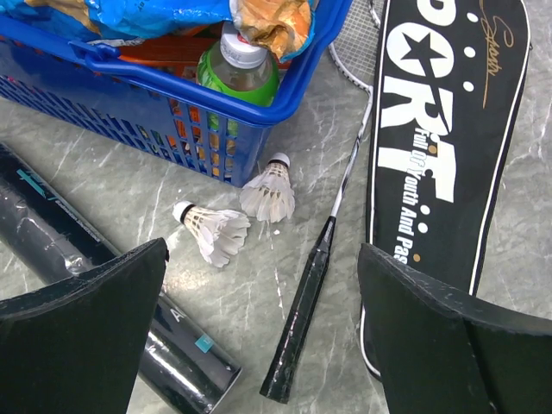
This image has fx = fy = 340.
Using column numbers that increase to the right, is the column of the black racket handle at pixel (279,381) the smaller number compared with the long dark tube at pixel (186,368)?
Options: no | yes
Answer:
no
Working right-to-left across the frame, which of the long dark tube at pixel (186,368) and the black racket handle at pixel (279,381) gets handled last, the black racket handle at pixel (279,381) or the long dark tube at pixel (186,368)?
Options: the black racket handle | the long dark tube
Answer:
the long dark tube
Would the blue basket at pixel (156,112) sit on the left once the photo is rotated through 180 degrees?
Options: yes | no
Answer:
no
